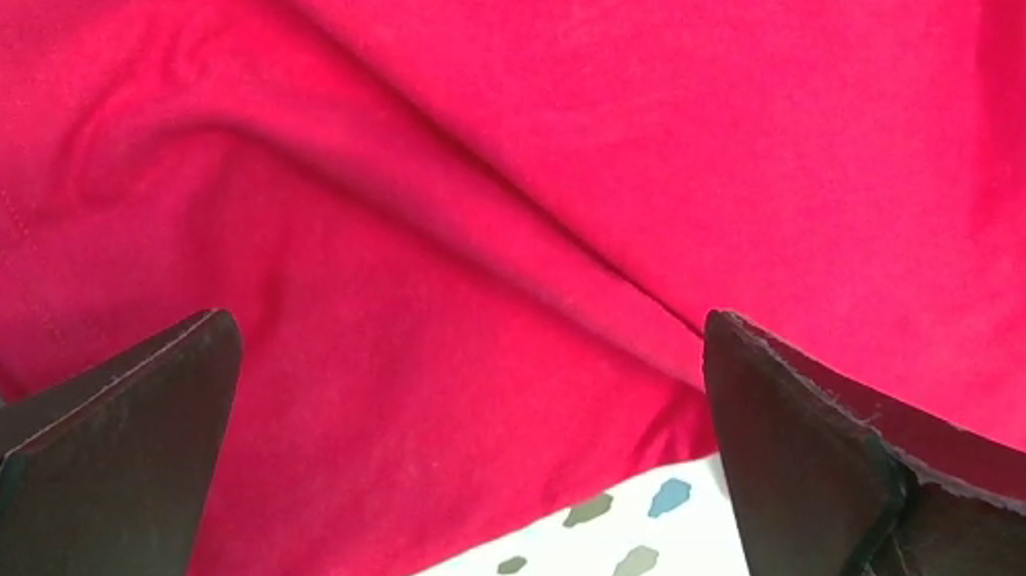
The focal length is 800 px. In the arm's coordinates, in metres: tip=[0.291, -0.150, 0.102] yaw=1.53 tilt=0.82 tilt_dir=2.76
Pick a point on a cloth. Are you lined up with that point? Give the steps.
Cloth: at (479, 39)
Going straight down, the gripper lands at: (371, 256)
Gap right in the image: about 0.031 m
Gap up in the image: about 0.063 m
Image right, in the arm's axes = (cos(yaw), sin(yaw)) = (cos(1.53), sin(1.53)) = (0.041, 0.999)
Image up, in the arm's axes = (-sin(yaw), cos(yaw)) = (-0.999, 0.041)
Move = gap right * image right + gap up * image up = 0.031 * (0.041, 0.999) + 0.063 * (-0.999, 0.041) = (-0.062, 0.034) m
Target = tip + move = (0.291, -0.150) + (-0.062, 0.034) = (0.229, -0.116) m
Distance to move = sqrt((-0.062)^2 + 0.034^2) = 0.071 m
Lined up (within 0.02 m)? 0.071 >= 0.02, so no
